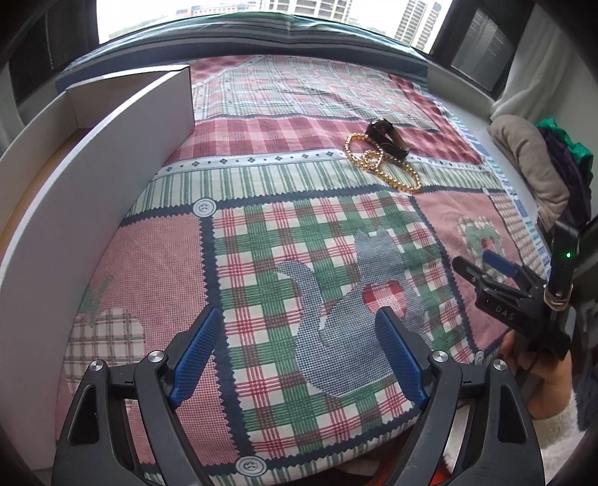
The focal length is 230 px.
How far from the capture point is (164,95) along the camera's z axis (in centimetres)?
17.6

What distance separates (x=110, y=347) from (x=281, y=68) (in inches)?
23.20

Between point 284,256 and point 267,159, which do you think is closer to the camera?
point 284,256

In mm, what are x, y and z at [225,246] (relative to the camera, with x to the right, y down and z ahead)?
(-63, -2, 199)

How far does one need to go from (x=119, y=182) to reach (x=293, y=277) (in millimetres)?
192

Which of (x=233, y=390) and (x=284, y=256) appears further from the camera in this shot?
(x=284, y=256)

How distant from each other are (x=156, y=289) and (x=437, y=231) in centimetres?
30.7

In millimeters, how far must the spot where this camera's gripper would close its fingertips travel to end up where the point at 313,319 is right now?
56

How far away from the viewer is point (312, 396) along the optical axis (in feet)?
0.472

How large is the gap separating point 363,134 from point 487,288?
0.276 meters

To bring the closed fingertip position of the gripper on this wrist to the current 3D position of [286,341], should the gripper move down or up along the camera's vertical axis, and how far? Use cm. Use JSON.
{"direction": "down", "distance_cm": 3.7}

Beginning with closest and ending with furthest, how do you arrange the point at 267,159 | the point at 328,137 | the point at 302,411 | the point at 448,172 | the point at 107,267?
the point at 302,411, the point at 107,267, the point at 267,159, the point at 328,137, the point at 448,172

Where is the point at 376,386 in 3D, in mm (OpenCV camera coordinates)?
(64, 111, 154)

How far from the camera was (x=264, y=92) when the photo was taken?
35.1cm

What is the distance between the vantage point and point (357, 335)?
6.84 inches

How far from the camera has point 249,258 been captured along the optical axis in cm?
19.8

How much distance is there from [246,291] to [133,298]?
0.102m

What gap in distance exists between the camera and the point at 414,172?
0.296m

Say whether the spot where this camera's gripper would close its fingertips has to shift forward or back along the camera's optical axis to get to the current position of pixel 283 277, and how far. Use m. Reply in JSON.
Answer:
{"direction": "forward", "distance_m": 0.064}

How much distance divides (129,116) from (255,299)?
205 mm

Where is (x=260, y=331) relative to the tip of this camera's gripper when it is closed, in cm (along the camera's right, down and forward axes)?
(-2.8, 3.0, 3.9)

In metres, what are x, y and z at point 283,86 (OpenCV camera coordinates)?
(-0.026, -0.315, 0.370)

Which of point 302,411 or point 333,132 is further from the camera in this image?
point 333,132

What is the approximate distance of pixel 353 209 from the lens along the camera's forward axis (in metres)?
0.243

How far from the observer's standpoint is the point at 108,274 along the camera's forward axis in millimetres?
161

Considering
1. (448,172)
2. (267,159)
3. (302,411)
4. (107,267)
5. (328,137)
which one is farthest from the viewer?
(448,172)

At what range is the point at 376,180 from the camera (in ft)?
0.882
